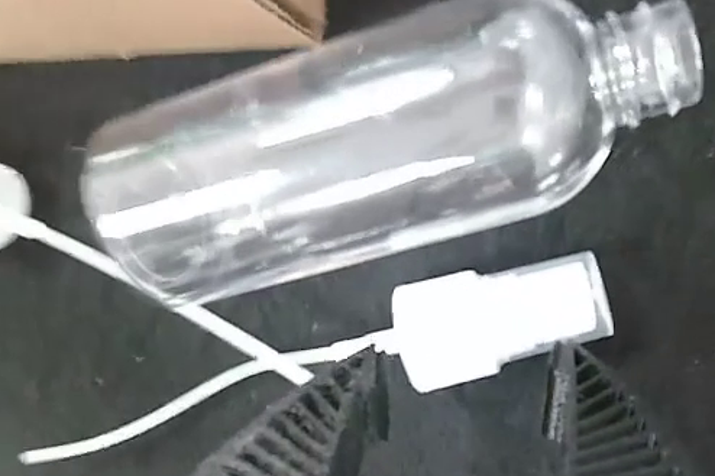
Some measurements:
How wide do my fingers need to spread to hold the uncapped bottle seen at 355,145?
4.1 cm.
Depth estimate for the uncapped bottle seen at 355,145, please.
12.0 cm.
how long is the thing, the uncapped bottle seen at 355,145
11.3 cm.
